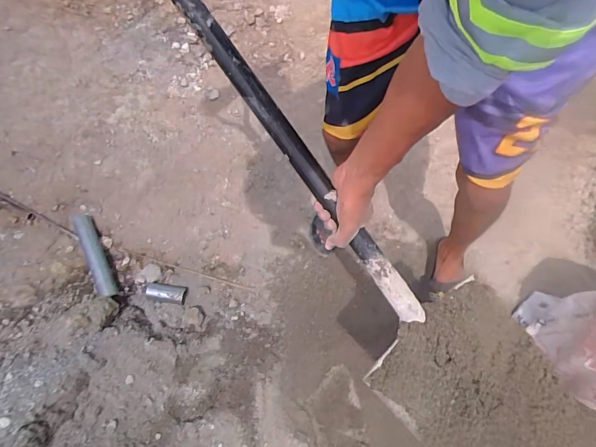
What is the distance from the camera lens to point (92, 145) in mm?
1189

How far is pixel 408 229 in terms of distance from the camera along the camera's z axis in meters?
1.10

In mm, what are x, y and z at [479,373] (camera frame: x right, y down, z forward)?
(254, 210, 554)

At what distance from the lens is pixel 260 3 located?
1438mm

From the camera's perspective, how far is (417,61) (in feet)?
1.19

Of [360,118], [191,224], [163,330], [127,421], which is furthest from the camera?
[191,224]

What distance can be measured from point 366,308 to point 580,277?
59.5 centimetres

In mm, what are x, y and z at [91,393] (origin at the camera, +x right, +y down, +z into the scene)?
(-476, 393, 914)

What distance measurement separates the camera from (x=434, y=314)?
0.60m

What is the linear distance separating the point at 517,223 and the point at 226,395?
0.89 metres

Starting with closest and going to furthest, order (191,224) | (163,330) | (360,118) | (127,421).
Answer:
(360,118) → (127,421) → (163,330) → (191,224)

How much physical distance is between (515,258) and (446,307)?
586 mm

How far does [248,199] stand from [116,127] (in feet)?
1.57

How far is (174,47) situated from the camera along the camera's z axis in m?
1.36

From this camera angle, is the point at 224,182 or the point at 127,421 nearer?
the point at 127,421

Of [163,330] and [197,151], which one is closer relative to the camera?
[163,330]

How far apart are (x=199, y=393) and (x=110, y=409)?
20.1cm

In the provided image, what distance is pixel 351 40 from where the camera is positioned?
0.55 metres

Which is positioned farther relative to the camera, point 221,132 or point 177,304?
point 221,132

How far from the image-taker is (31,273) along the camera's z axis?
1095 millimetres

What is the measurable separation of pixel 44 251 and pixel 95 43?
0.74 meters

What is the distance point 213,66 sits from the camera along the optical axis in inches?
51.38

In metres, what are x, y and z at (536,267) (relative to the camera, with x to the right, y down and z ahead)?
(0.673, 0.126, 1.121)
